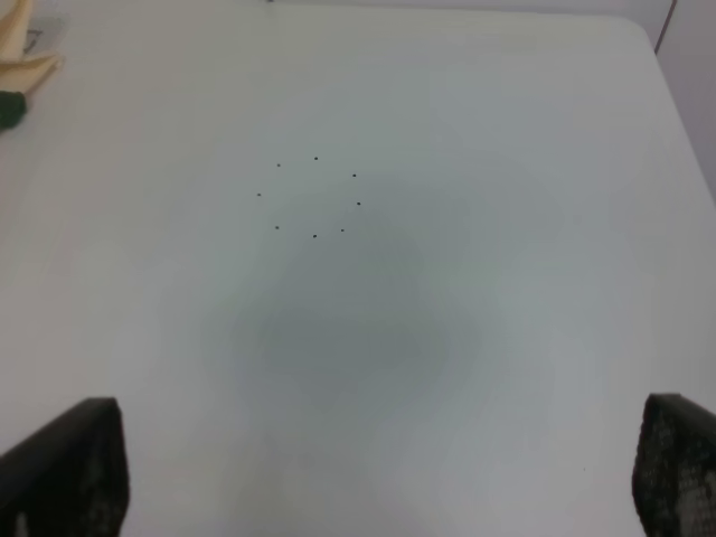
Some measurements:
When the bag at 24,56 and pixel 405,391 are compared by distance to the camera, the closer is pixel 405,391.
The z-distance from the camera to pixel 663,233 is 20 in.
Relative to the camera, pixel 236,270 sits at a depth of 19 in.
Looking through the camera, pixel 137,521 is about 14 in away.
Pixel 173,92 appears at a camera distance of 24 in.
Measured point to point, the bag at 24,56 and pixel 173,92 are 6 in apart.
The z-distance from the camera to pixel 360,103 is 24 in.
